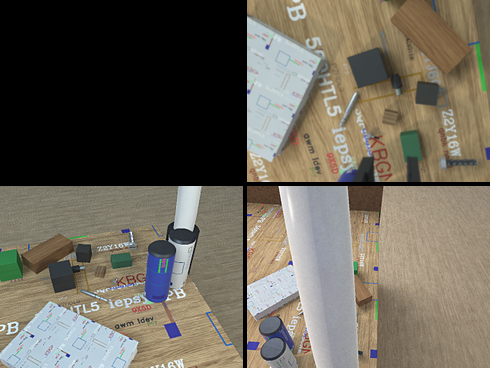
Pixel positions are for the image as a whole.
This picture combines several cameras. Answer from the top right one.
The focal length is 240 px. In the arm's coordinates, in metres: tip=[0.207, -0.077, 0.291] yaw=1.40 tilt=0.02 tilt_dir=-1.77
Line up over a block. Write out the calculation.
Block: pixel (390, 117)
Where the gripper would land: (401, 101)
Error right in the image ≈ -0.019 m
Error up in the image ≈ -0.024 m
Image right, in the arm's axes = (cos(yaw), sin(yaw)) = (cos(1.40), sin(1.40)) = (0.170, 0.985)
Image up, in the arm's axes = (-sin(yaw), cos(yaw)) = (-0.985, 0.170)
Move = error right × image right + error up × image up = -0.019 × (0.170, 0.985) + (-0.024) × (-0.985, 0.170) = (0.020, -0.023) m
New position = tip + move = (0.207, -0.077) + (0.020, -0.023) = (0.227, -0.100) m
Distance to move = √(0.020² + (-0.023)²) = 0.030 m
Lined up before moving (within 0.02 m)? 0.030 ≥ 0.02, so no
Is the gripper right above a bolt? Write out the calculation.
Bolt: pixel (372, 136)
Where the gripper would land: (401, 101)
Error right in the image ≈ -0.053 m
Error up in the image ≈ -0.060 m
Image right, in the arm's axes = (cos(yaw), sin(yaw)) = (cos(1.40), sin(1.40)) = (0.170, 0.985)
Image up, in the arm's axes = (-sin(yaw), cos(yaw)) = (-0.985, 0.170)
Move = error right × image right + error up × image up = -0.053 × (0.170, 0.985) + (-0.060) × (-0.985, 0.170) = (0.050, -0.062) m
New position = tip + move = (0.207, -0.077) + (0.050, -0.062) = (0.257, -0.139) m
Distance to move = √(0.050² + (-0.062)²) = 0.080 m
Lined up (within 0.02 m)? 0.080 ≥ 0.02, so no
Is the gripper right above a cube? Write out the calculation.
Cube: pixel (369, 67)
Where the gripper would land: (401, 101)
Error right in the image ≈ -0.046 m
Error up in the image ≈ 0.061 m
Image right, in the arm's axes = (cos(yaw), sin(yaw)) = (cos(1.40), sin(1.40)) = (0.170, 0.985)
Image up, in the arm's axes = (-sin(yaw), cos(yaw)) = (-0.985, 0.170)
Move = error right × image right + error up × image up = -0.046 × (0.170, 0.985) + 0.061 × (-0.985, 0.170) = (-0.068, -0.035) m
New position = tip + move = (0.207, -0.077) + (-0.068, -0.035) = (0.139, -0.112) m
Distance to move = √((-0.068)² + (-0.035)²) = 0.076 m
Lined up (within 0.02 m)? 0.076 ≥ 0.02, so no
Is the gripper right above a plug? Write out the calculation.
Plug: pixel (397, 84)
Where the gripper would land: (401, 101)
Error right in the image ≈ -0.008 m
Error up in the image ≈ 0.032 m
Image right, in the arm's axes = (cos(yaw), sin(yaw)) = (cos(1.40), sin(1.40)) = (0.170, 0.985)
Image up, in the arm's axes = (-sin(yaw), cos(yaw)) = (-0.985, 0.170)
Move = error right × image right + error up × image up = -0.008 × (0.170, 0.985) + 0.032 × (-0.985, 0.170) = (-0.033, -0.002) m
New position = tip + move = (0.207, -0.077) + (-0.033, -0.002) = (0.174, -0.079) m
Distance to move = √((-0.033)² + (-0.002)²) = 0.033 m
Lined up (within 0.02 m)? 0.033 ≥ 0.02, so no
